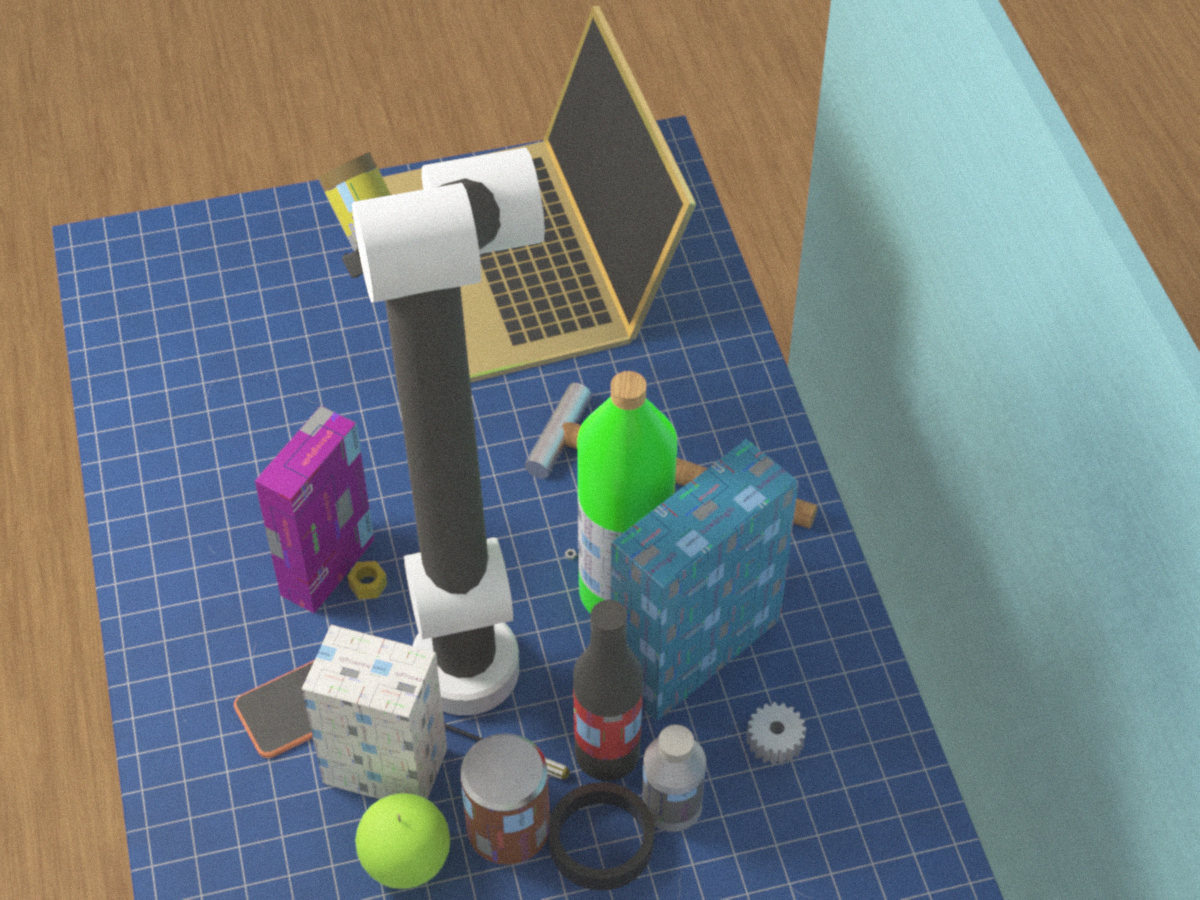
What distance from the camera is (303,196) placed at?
228.3cm

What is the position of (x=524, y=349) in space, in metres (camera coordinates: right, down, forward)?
(-0.080, -0.106, 2.129)

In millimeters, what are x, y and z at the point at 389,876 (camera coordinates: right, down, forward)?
(-180, 365, 1721)

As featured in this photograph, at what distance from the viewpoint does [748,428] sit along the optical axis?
81.90 inches

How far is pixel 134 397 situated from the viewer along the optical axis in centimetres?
210.4

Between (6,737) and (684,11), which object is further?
(684,11)

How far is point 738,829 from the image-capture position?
180.1 cm

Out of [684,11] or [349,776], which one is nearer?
[349,776]

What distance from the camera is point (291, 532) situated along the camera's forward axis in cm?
183.9

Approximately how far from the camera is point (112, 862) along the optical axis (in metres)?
2.685

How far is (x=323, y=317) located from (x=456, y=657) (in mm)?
507

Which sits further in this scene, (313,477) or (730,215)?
(730,215)

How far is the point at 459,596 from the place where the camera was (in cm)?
175.3

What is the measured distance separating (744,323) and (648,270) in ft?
0.456

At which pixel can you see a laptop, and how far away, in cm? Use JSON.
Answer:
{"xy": [589, 225], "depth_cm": 221.8}

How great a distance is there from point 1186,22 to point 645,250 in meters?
2.013

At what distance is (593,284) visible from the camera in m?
2.185

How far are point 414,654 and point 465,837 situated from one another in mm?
193
